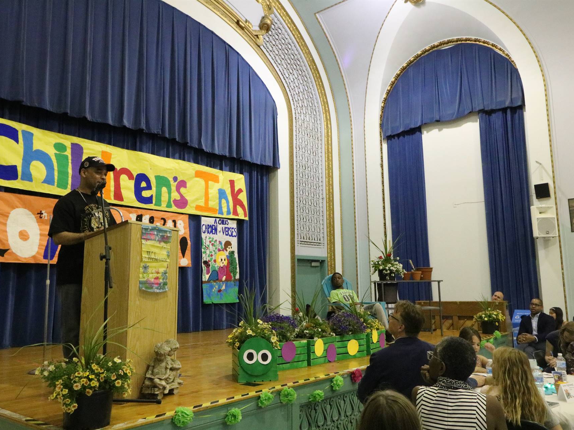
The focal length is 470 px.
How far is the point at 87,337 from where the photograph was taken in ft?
7.04

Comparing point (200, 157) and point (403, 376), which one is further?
point (200, 157)

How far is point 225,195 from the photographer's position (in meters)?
7.77

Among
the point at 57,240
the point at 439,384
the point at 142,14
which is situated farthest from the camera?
the point at 142,14

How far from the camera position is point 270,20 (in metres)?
8.37

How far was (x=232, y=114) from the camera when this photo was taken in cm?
786

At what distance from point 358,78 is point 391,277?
14.6ft

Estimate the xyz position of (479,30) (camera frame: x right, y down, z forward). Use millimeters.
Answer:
(3403, -3277, 8354)

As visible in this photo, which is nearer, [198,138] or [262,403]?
[262,403]

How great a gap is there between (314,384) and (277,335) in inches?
18.8

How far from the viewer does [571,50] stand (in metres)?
7.42

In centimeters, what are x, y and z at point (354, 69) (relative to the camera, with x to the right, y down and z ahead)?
(139, -299, 961)

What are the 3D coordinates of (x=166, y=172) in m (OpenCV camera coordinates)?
(-1.79, -0.63, 6.93)

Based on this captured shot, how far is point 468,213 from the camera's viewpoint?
28.3 feet

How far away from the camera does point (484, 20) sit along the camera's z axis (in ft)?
26.6

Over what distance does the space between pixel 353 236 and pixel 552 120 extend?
13.0ft

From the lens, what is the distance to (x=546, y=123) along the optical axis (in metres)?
7.62

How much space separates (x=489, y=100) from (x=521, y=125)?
2.39 feet

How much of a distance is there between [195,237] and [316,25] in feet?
15.7

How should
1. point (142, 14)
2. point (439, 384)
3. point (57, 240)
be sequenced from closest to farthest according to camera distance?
point (439, 384), point (57, 240), point (142, 14)

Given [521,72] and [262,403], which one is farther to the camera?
[521,72]

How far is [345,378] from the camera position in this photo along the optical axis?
345 centimetres

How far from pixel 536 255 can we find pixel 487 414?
6.84 m
